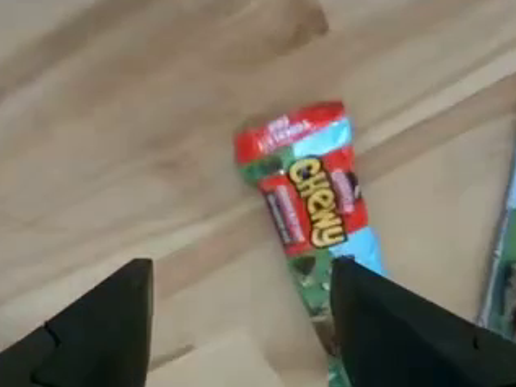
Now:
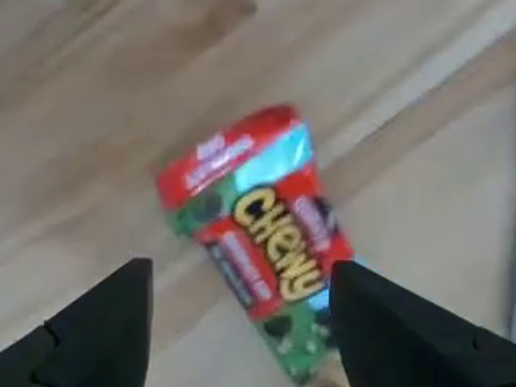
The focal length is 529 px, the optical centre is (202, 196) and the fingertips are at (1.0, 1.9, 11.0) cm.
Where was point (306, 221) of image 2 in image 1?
[339, 188]
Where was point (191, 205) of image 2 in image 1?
[258, 162]
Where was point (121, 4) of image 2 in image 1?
[237, 13]
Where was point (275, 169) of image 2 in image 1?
[323, 147]
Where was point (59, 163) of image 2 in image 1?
[170, 117]
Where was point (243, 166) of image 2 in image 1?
[300, 141]
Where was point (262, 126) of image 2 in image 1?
[318, 114]
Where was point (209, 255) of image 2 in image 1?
[265, 200]
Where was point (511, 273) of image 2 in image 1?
[488, 262]
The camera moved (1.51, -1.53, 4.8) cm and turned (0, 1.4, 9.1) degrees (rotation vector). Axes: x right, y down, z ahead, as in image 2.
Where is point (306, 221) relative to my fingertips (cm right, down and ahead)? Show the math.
Same point in image 1: (339, 188)
Lens distortion: small
Corrected for the turn = (339, 188) rotated by (0, -1.4, -9.1) degrees = (322, 168)
Parallax in y = 168 − 221 = -53 px
Pixels from centre = 168 − 196 = -28 px
Depth = (focal length × move down − pixels from centre × move ahead) ÷ parallax = (529 × (-1.53) − (-28) × 4.8) ÷ (-53) = (-809.37 − (-134.4)) ÷ (-53) = -674.97 ÷ (-53) = 12.7 cm
Right of the camera = (x − centre x) × depth ÷ focal length = (306 − 202) × 12.7 ÷ 529 = 2.5 cm
Down from the camera = (y − centre y) × depth ÷ focal length = (221 − 196) × 12.7 ÷ 529 = 0.6 cm
From the fingertips = (right, down, depth) − fingertips = (2.5, 0.6, 12.7) − (1.0, 1.9, 11.0) = (1.5, -1.3, 1.7) cm
If I closed now, would that point be between the fingertips? no
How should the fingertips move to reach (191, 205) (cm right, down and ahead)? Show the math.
Same point in image 1: (258, 162)
Lens distortion: small
Corrected for the turn = (258, 162) rotated by (0, -1.4, -9.1) degrees = (239, 155)
Parallax in y = 155 − 205 = -50 px
Pixels from centre = 155 − 196 = -41 px
Depth = (focal length × move down − pixels from centre × move ahead) ÷ parallax = (529 × (-1.53) − (-41) × 4.8) ÷ (-50) = (-809.37 − (-196.8)) ÷ (-50) = -612.57 ÷ (-50) = 12.3 cm
Right of the camera = (x − centre x) × depth ÷ focal length = (191 − 202) × 12.3 ÷ 529 = -0.3 cm
Down from the camera = (y − centre y) × depth ÷ focal length = (205 − 196) × 12.3 ÷ 529 = 0.2 cm
From the fingertips = (right, down, depth) − fingertips = (-0.3, 0.2, 12.3) − (1.0, 1.9, 11.0) = (-1.3, -1.7, 1.3) cm
If I closed now, would that point be between the fingertips? no
